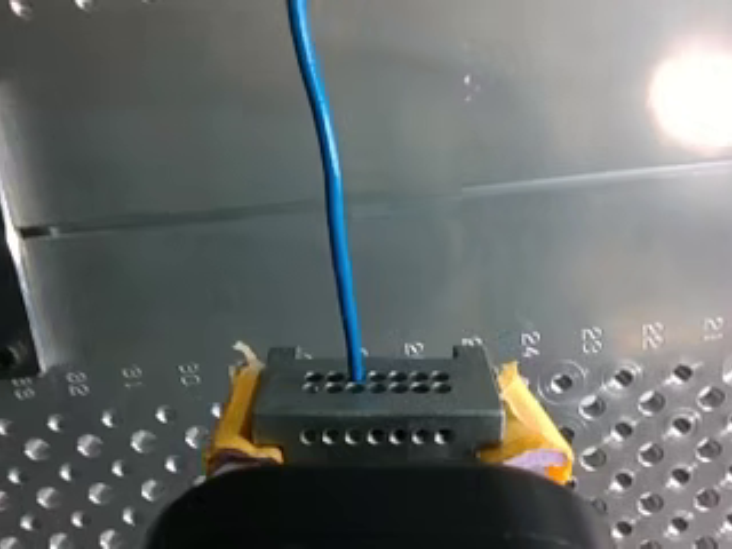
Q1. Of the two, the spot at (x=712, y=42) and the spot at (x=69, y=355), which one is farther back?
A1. spot at (x=69, y=355)

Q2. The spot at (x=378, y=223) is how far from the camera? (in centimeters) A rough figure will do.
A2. 23

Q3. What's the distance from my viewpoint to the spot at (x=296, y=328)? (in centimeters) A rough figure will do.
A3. 24

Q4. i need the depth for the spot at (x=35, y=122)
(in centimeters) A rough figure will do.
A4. 22

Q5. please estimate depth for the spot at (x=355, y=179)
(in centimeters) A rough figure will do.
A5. 22

